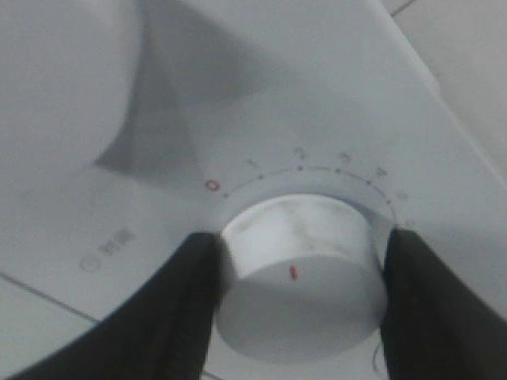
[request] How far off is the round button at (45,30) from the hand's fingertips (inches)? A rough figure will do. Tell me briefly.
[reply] The gap between the jaw tips and the round button at (45,30) is about 3 in.
